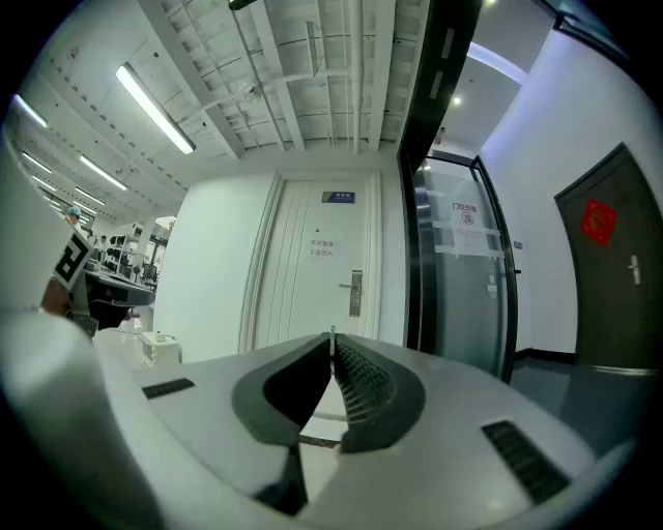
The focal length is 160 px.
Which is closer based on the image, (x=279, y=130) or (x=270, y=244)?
(x=270, y=244)

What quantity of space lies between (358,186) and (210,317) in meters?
1.797

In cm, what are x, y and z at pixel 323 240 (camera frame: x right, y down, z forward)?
(-7.8, -16.9, 126.9)

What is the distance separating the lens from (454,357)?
76.6 cm

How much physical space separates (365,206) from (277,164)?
112.7 cm

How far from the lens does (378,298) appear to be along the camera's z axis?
1055mm

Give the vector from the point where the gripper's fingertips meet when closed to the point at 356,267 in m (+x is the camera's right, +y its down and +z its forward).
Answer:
(0.188, -0.004, 1.078)

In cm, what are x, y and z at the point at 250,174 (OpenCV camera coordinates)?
(-95.5, -100.0, 154.2)

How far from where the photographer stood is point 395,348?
0.083m

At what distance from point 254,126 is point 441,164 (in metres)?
2.145

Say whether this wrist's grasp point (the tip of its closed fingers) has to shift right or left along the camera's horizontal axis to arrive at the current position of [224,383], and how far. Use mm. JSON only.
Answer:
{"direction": "left", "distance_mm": 37}

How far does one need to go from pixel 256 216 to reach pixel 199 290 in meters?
0.883

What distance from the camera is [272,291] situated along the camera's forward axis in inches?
46.63

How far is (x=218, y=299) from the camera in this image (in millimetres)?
1152

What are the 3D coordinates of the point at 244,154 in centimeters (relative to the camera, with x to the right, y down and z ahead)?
(-117.7, -142.4, 168.8)

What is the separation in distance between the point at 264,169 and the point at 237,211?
23.54 inches

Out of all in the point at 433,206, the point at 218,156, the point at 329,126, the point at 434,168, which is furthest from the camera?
the point at 218,156

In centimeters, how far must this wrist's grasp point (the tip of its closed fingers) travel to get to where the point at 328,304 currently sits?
105.3

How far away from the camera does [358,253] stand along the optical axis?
121.5 centimetres

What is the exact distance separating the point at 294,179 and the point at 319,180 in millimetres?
265

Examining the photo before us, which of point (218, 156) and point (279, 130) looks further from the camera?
point (218, 156)

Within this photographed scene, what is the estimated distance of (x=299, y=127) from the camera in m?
1.408

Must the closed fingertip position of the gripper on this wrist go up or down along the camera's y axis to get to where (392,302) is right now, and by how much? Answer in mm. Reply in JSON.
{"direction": "down", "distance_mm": 245}

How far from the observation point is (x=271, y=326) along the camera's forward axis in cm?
110.9

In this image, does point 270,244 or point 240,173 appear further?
point 240,173

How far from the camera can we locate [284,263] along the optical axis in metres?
1.242

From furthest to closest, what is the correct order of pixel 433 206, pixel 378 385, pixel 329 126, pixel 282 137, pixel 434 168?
pixel 282 137 > pixel 329 126 > pixel 434 168 > pixel 433 206 > pixel 378 385
